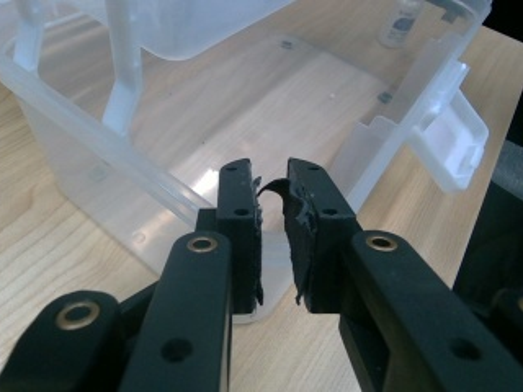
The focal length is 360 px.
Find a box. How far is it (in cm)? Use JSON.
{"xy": [167, 87], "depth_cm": 31.3}
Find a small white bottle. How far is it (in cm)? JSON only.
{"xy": [394, 33], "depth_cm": 40.7}
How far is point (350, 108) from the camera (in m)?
0.335
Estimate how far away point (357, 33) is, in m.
0.430
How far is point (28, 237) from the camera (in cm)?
21.2
